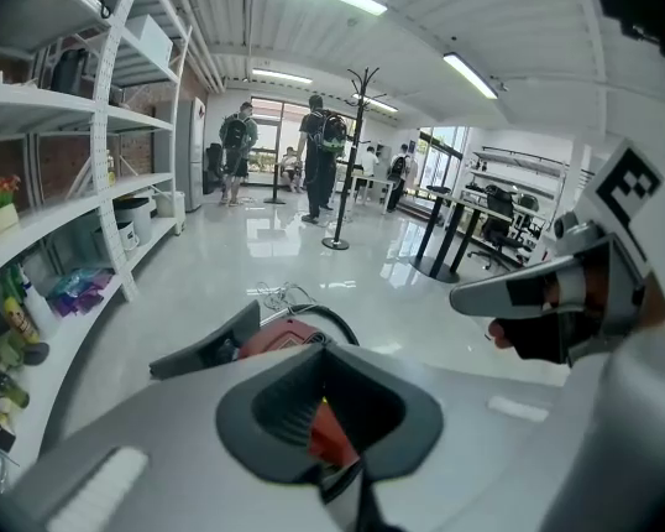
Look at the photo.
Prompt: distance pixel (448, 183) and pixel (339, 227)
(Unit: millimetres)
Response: Approximately 4950 millimetres.

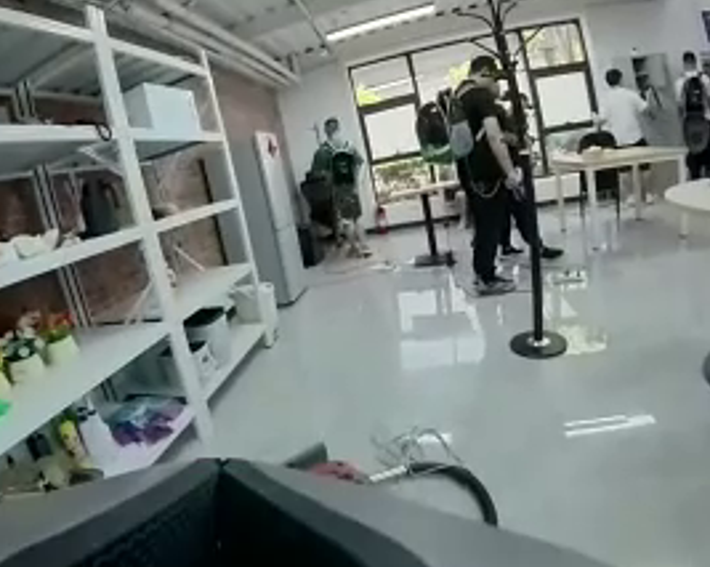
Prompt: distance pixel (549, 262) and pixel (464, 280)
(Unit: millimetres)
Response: Approximately 772 millimetres.

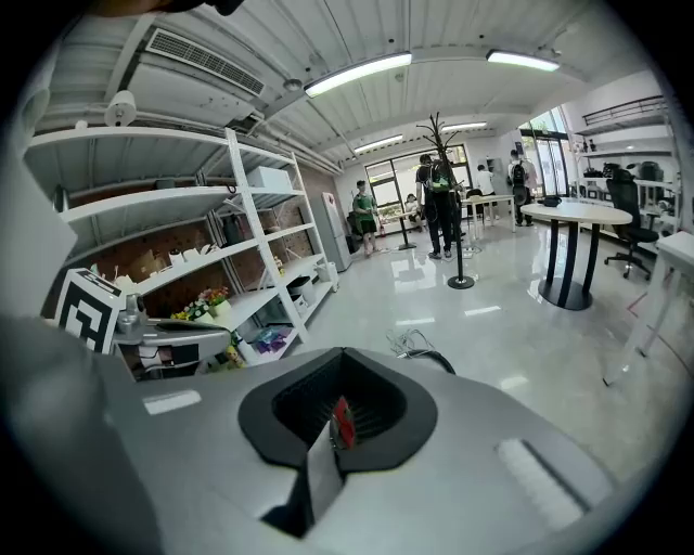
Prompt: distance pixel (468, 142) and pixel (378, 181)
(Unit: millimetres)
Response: Approximately 3018 millimetres.

